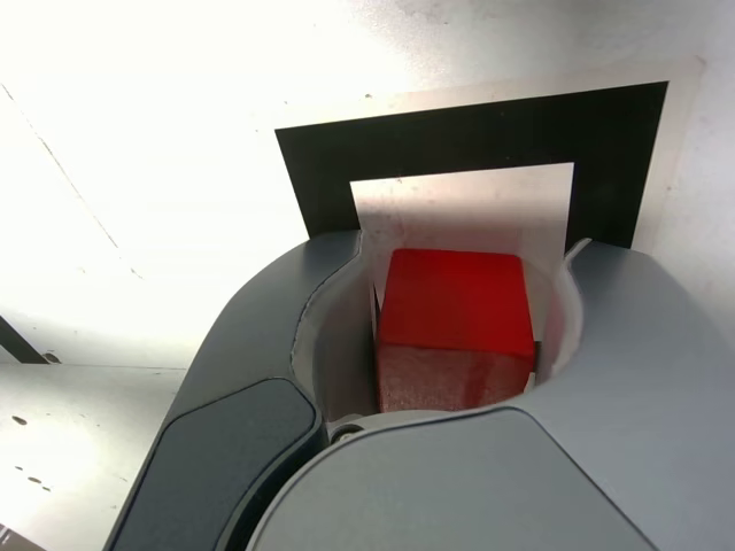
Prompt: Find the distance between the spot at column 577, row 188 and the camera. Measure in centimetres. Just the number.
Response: 12

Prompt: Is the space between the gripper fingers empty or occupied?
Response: It is occupied by a red cube.

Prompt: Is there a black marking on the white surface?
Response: Yes, there is a thick black marking on the surface.

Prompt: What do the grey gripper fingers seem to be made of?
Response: Plastic or rubber-like material

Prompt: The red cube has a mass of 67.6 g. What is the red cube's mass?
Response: The red cube's mass is 67.6 g.

